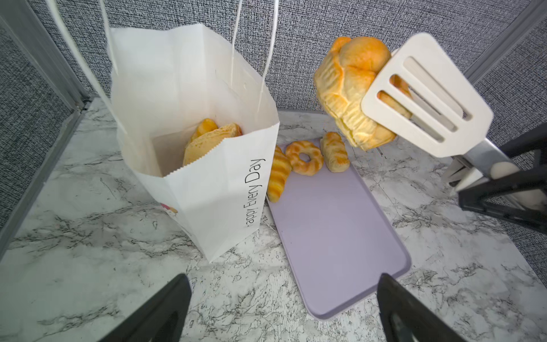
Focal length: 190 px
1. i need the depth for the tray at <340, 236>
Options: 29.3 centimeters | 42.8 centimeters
42.8 centimeters
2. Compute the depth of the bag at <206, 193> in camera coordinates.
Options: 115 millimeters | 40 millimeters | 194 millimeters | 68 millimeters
194 millimeters
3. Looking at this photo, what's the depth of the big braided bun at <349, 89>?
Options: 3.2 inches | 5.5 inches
5.5 inches
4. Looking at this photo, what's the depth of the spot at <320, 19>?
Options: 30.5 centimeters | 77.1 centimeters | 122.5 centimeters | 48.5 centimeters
48.5 centimeters
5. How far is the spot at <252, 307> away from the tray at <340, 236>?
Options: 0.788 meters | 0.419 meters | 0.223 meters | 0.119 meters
0.223 meters
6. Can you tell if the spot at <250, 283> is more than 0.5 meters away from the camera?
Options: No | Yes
No
